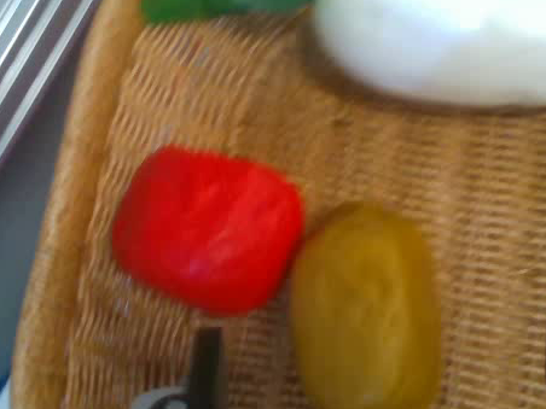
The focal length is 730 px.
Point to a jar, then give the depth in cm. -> I don't see the jar anywhere in the frame.
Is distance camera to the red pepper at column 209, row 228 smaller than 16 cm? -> No
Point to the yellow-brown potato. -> column 366, row 315
